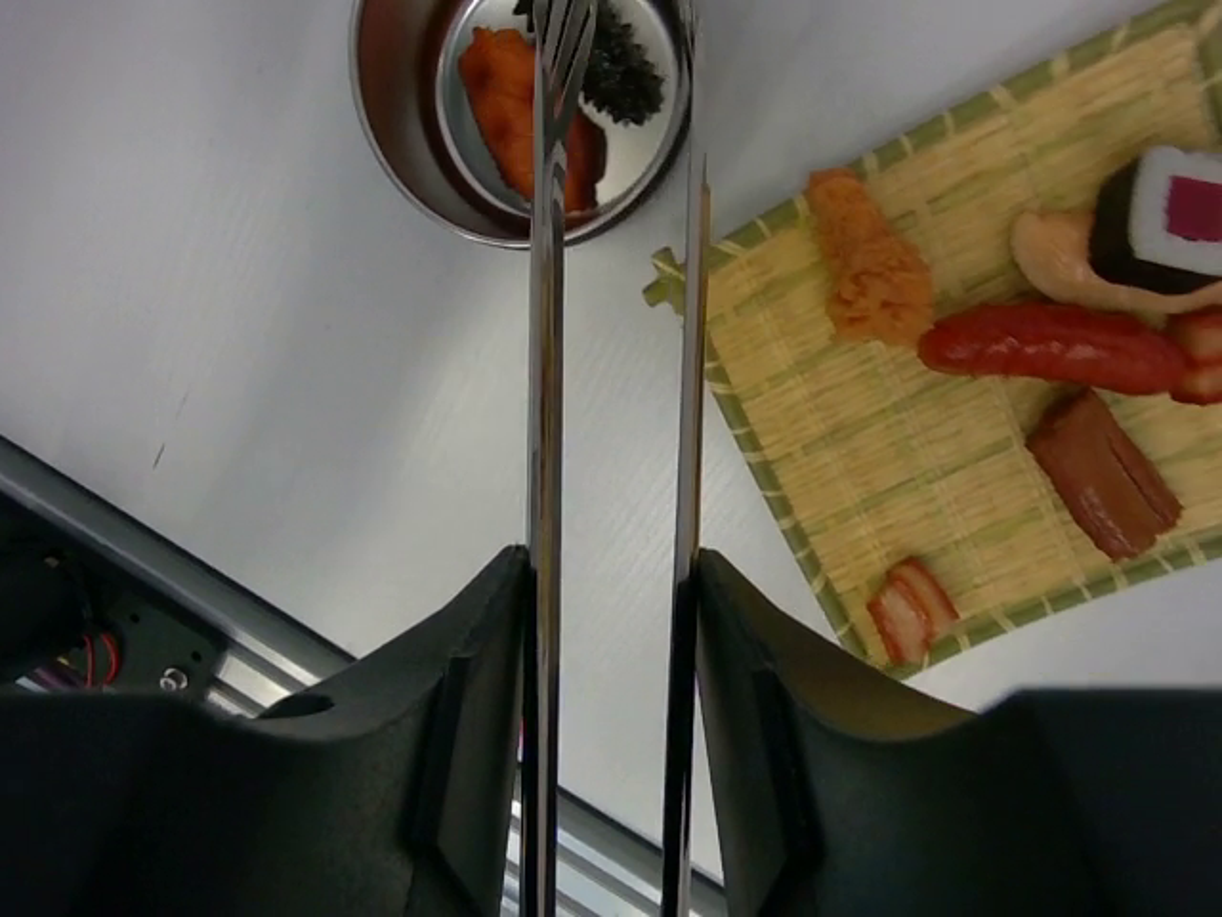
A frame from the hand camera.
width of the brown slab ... 3 centimeters
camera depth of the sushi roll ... 25 centimeters
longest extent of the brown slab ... 7 centimeters
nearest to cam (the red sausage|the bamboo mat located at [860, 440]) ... The red sausage
